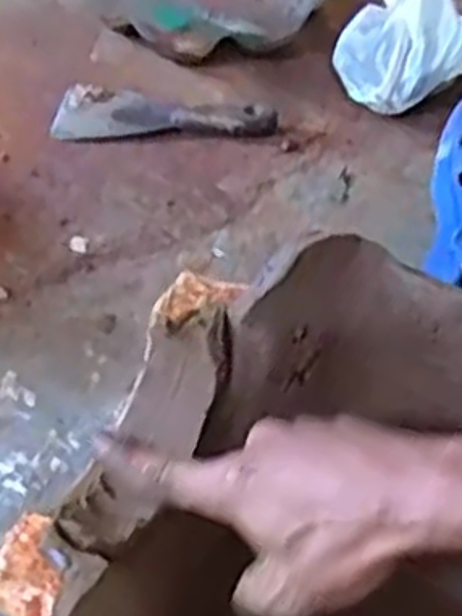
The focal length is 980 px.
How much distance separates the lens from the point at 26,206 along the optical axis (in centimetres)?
77.3

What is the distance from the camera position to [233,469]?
0.45 metres

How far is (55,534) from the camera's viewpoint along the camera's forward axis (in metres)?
0.43

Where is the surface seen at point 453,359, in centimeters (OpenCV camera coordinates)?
(11.4, 2.6, 49.8)

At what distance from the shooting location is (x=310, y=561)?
419 millimetres

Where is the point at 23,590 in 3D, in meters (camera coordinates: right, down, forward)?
(-0.088, 0.120, 0.420)

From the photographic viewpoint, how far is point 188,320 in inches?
19.58

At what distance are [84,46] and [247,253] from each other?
0.29m

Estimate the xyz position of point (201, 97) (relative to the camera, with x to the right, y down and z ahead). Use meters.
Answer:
(-0.026, -0.188, 0.884)

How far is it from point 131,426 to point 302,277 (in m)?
0.12

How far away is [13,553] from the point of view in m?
0.43

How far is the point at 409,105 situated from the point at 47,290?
0.35 metres

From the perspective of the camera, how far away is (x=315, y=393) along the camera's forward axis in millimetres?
526

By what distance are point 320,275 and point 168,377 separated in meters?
0.09

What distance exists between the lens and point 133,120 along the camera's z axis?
2.757 ft

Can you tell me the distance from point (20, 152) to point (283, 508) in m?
0.48

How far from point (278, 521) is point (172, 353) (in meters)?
0.11

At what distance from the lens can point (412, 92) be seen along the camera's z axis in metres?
0.84
